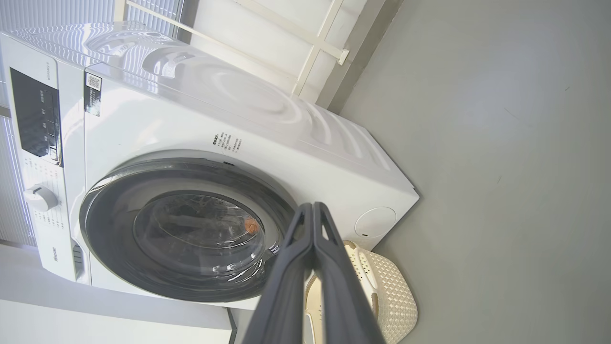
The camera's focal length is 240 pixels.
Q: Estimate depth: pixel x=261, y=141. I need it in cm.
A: 39.2 cm
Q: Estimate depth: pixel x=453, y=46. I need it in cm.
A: 57.0 cm
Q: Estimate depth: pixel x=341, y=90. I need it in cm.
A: 99.3 cm
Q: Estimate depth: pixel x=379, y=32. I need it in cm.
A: 89.2 cm
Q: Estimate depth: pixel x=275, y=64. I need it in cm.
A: 102.3 cm
